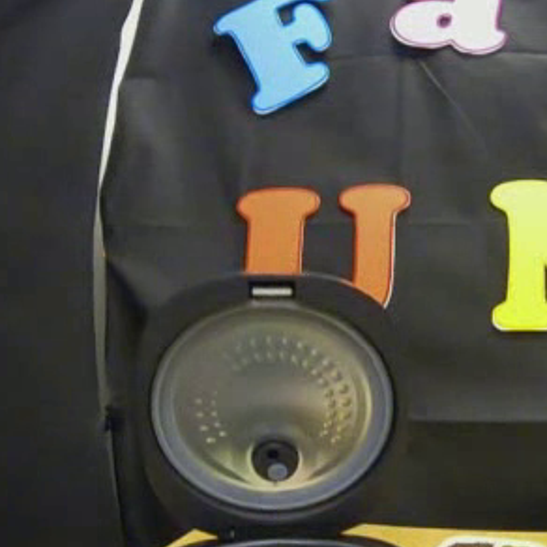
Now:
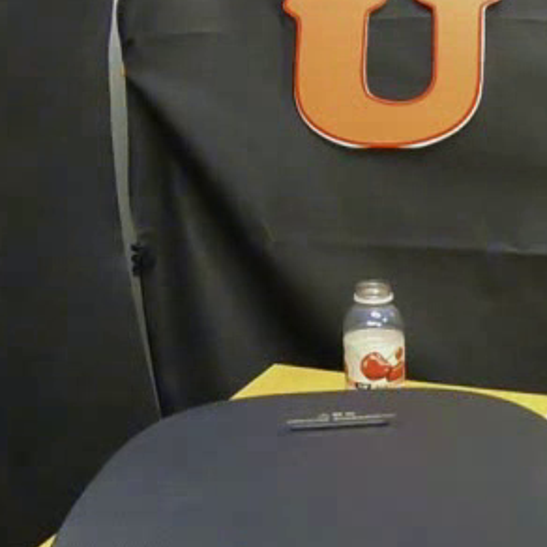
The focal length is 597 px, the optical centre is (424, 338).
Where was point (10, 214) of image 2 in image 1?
[6, 365]
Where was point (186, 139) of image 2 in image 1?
[153, 321]
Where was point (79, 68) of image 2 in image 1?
[67, 245]
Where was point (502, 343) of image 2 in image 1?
[407, 492]
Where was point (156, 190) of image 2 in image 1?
[127, 361]
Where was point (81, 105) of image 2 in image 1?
[67, 278]
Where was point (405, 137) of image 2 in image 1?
hidden
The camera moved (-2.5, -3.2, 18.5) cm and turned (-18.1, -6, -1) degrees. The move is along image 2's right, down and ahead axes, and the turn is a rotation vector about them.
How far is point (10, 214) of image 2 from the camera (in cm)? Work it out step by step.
In image 1: (6, 365)
Lens distortion: too large to triangulate
Estimated depth ≈ 68.1 cm
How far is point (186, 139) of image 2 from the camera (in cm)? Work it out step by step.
In image 1: (153, 321)
Lens distortion: too large to triangulate
Estimated depth ≈ 79.1 cm
